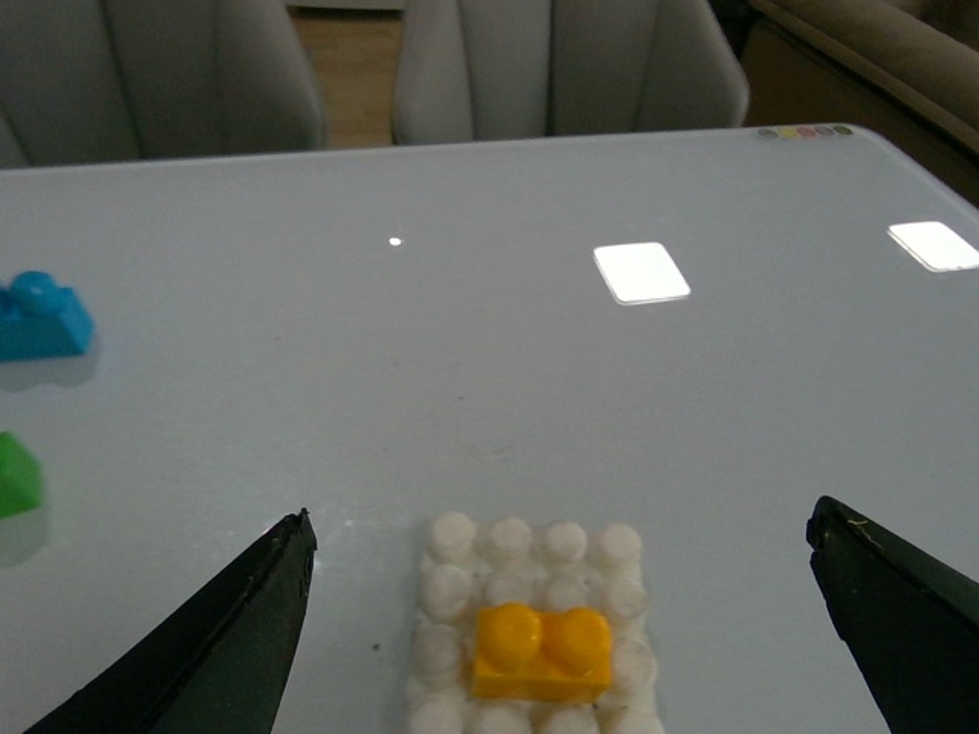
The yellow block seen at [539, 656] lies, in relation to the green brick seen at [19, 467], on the right side of it in the image.
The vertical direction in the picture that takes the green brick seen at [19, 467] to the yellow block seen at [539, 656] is down.
